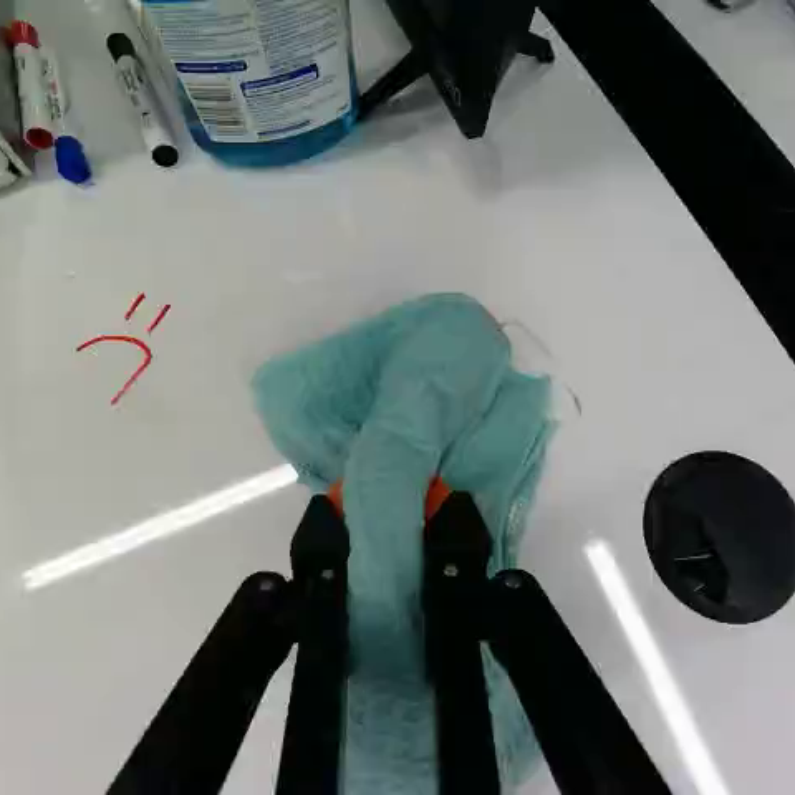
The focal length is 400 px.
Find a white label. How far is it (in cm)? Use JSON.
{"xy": [262, 75], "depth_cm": 21.0}
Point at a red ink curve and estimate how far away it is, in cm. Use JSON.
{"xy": [148, 355], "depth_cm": 24.1}
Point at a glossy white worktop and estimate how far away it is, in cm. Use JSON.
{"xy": [14, 466], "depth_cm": 22.6}
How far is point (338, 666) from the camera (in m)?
0.100
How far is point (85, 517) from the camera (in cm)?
22.0
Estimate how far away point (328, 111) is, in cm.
24.3
